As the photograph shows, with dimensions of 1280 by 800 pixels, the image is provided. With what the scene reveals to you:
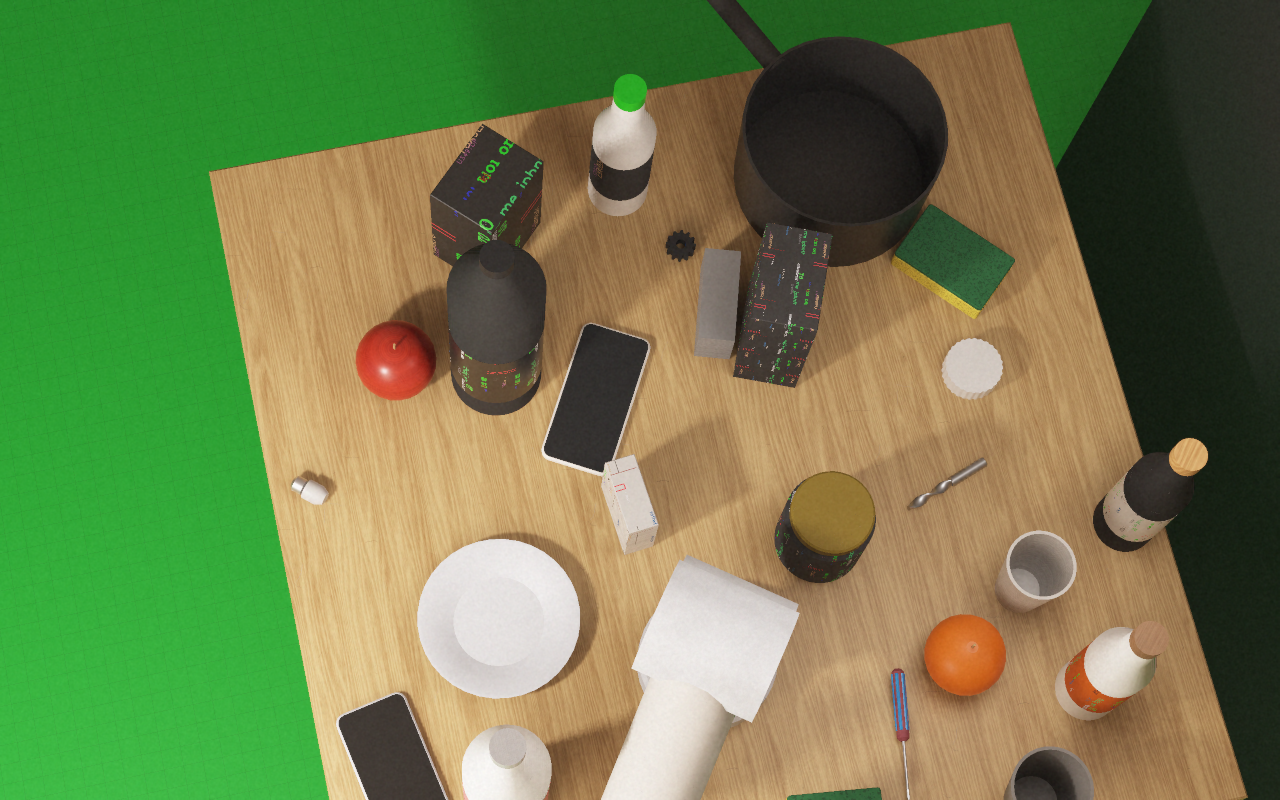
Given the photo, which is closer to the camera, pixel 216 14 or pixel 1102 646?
pixel 1102 646

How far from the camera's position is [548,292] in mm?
2303

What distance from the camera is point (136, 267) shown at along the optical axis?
9.655 feet

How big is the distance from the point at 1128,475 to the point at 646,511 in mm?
444

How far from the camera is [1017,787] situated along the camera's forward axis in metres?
2.177

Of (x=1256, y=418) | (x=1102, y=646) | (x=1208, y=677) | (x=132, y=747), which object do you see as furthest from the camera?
(x=132, y=747)

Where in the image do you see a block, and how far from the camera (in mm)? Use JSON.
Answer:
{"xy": [717, 303], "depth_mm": 2252}

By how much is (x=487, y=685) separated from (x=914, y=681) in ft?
1.322

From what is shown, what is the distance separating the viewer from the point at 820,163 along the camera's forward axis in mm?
2359

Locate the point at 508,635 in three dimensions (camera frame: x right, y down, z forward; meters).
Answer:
(-0.123, 0.221, 2.192)

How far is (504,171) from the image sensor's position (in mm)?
2175

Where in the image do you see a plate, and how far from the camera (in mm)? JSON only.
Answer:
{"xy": [498, 618], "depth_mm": 2196}

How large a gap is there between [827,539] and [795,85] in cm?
50.0

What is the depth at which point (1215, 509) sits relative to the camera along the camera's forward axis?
8.534 feet

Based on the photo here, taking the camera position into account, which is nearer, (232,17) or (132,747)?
(132,747)

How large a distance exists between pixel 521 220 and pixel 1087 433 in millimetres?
592

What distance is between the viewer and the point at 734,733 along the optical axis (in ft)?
7.153

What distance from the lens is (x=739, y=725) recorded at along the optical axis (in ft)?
7.161

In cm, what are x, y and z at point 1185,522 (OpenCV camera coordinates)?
(63.2, 14.2, 270.4)
